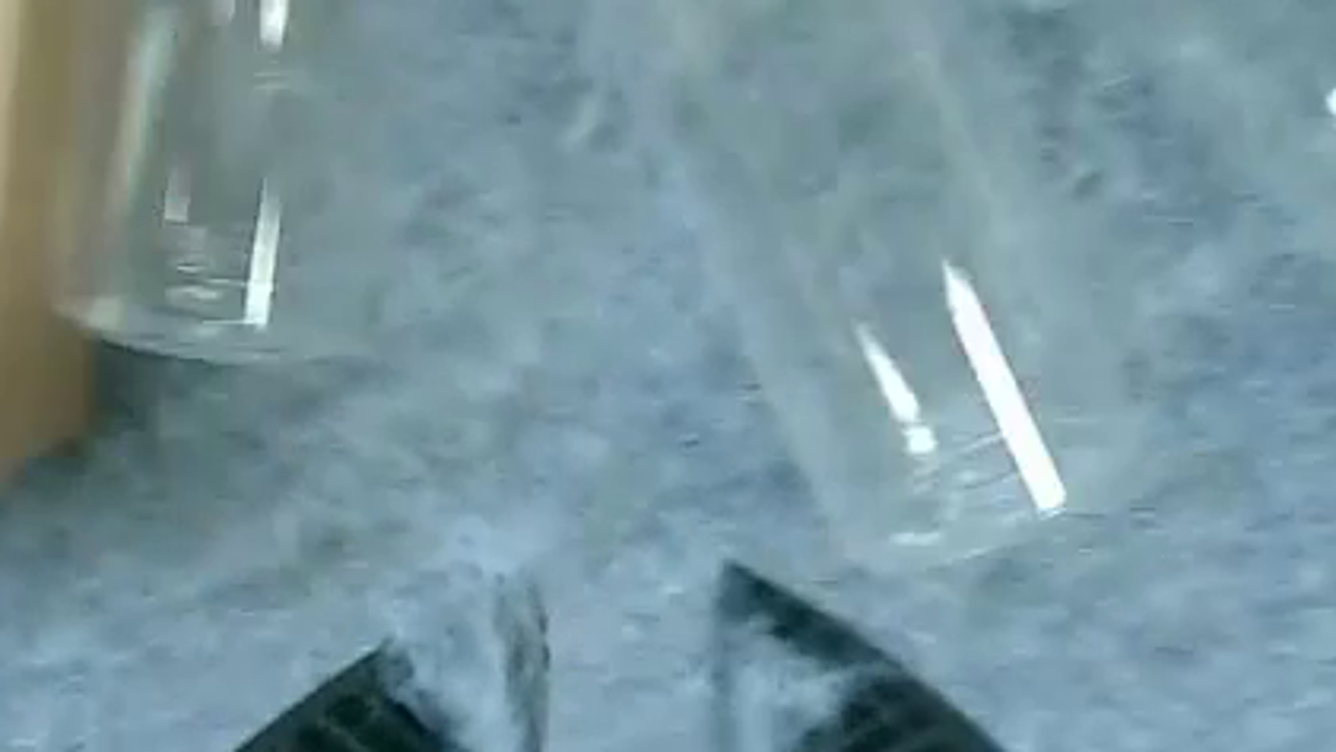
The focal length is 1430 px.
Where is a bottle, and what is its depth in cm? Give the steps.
Pixel: (934, 350)
Opposite edges: (689, 187), (976, 51)
Size in the image = √((976 − 689)² + (187 − 51)²) = 318 px
True size ≈ 4.3 cm
Distance = focal length × true size ÷ size in the image = 1430 × 4.3 ÷ 318 = 19.3 cm
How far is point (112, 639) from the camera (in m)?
0.24
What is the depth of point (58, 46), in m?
0.18
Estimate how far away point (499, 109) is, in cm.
20.7
